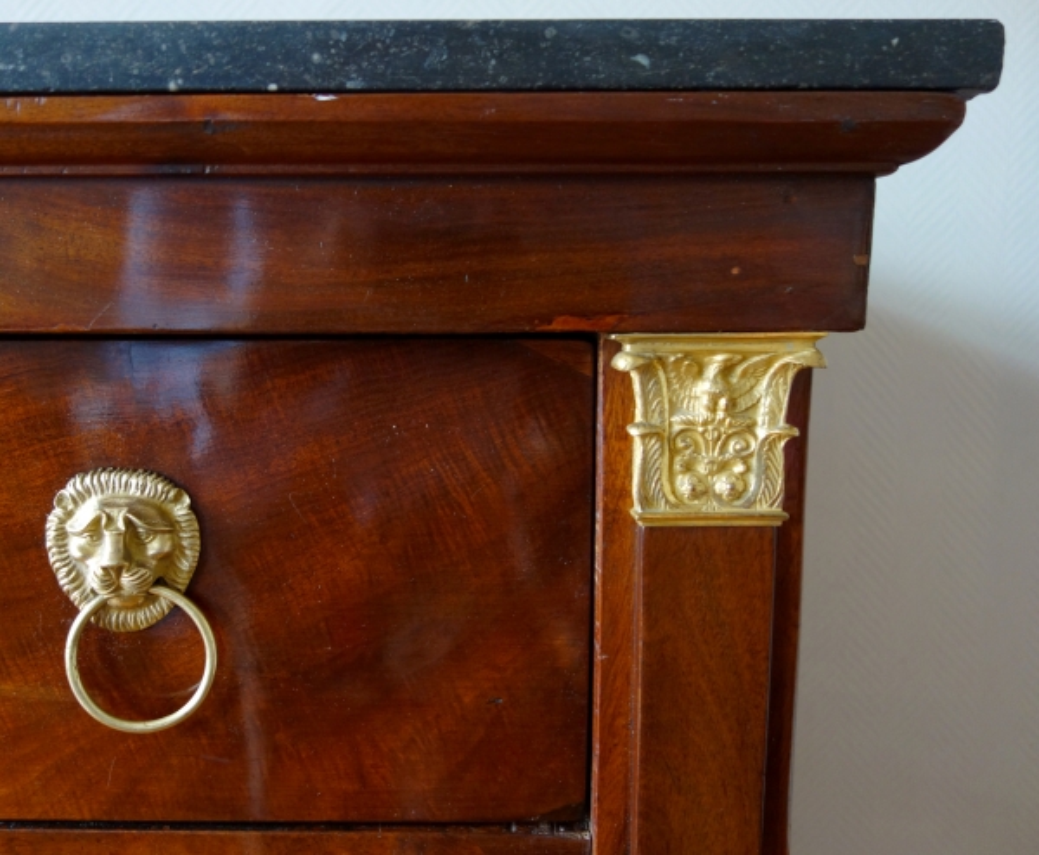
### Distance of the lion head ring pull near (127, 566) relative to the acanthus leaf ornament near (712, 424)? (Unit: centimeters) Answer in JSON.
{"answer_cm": 18.9}

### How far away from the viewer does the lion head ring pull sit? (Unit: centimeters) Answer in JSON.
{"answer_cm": 44.1}

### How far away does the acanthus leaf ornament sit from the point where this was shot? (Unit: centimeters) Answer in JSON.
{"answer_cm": 43.7}

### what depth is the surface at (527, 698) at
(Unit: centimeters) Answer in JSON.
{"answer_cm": 46.4}

